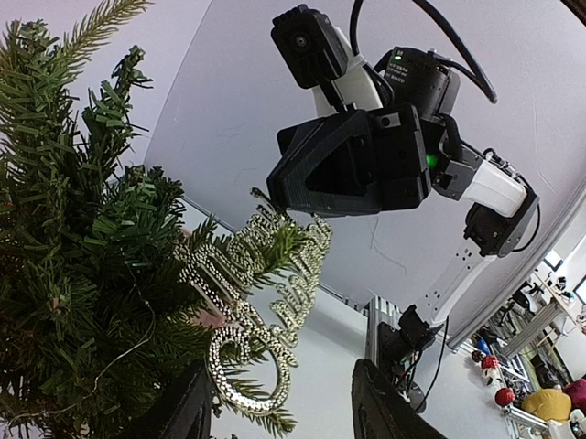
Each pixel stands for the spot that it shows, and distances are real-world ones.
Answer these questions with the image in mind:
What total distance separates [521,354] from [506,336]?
356mm

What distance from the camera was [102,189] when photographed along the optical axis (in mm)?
113

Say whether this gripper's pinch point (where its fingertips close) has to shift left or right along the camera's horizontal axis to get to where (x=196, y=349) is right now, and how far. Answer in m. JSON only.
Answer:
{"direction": "left", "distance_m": 0.042}

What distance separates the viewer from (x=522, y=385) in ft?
8.049

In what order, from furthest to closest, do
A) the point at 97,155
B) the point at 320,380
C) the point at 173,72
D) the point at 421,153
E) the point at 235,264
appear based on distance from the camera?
the point at 173,72 → the point at 320,380 → the point at 421,153 → the point at 235,264 → the point at 97,155

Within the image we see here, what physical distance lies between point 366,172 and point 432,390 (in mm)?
686

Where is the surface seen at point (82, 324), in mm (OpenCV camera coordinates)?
(-81, 44, 102)

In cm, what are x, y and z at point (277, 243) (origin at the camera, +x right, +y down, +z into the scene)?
(-0.3, 1.3, 13.9)

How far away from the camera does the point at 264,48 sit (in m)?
0.649

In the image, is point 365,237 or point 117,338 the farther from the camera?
point 365,237

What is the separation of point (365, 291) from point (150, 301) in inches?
29.49

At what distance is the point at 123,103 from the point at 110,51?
0.508 meters

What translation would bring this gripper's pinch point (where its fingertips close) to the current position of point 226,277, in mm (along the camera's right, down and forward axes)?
(-24, -26, 35)

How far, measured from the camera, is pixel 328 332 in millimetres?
638

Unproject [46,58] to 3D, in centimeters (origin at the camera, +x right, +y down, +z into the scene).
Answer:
(-9.1, -6.0, 8.5)

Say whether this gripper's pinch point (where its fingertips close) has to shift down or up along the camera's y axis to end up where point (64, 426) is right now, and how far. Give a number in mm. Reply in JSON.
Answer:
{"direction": "down", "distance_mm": 32}

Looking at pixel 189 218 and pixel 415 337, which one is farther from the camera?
pixel 189 218

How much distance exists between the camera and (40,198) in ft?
0.315

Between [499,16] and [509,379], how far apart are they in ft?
11.690

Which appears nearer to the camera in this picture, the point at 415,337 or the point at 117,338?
the point at 117,338

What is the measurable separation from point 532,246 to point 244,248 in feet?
2.830

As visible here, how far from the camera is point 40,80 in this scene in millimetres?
87

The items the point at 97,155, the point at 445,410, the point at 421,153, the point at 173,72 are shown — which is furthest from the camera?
the point at 173,72

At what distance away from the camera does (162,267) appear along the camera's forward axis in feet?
0.485

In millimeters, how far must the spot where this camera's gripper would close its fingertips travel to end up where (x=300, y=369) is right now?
483

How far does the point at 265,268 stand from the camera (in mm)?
133

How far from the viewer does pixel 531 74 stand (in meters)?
0.511
